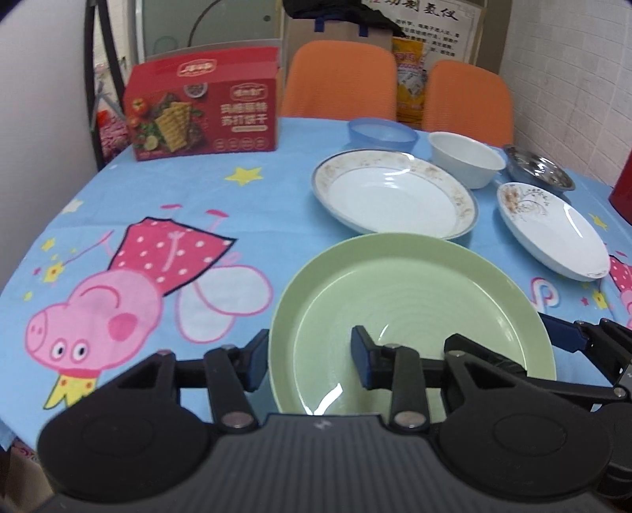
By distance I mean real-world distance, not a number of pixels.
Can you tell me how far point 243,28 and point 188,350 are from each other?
1.49m

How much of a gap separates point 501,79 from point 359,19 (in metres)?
0.58

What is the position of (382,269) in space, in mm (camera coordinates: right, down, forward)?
(37, 5, 193)

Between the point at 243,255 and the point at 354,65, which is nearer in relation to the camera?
the point at 243,255

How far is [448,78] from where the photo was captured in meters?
0.79

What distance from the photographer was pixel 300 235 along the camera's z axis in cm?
26.2

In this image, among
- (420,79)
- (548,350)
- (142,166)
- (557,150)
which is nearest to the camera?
(548,350)

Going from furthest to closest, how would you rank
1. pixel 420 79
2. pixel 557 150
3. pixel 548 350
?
pixel 420 79 > pixel 557 150 > pixel 548 350

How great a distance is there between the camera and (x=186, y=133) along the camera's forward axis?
0.35m

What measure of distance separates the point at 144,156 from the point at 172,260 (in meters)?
0.25

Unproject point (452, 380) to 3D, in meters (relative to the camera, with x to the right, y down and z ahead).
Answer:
(0.040, 0.038, 0.082)

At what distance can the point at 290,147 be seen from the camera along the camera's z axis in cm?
40.1

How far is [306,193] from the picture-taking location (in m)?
0.31

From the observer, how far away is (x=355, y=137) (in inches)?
14.06

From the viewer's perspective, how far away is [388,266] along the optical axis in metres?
0.20

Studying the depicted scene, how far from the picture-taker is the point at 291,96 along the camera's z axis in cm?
82.3

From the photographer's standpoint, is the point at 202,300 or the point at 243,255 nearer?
the point at 202,300

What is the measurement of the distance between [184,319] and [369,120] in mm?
374

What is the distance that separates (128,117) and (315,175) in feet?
0.98

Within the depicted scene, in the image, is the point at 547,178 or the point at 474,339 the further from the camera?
the point at 547,178

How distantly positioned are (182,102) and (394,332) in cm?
37.8

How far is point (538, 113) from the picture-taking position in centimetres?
81.9

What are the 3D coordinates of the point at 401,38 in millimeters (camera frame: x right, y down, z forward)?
(335, -994, 994)
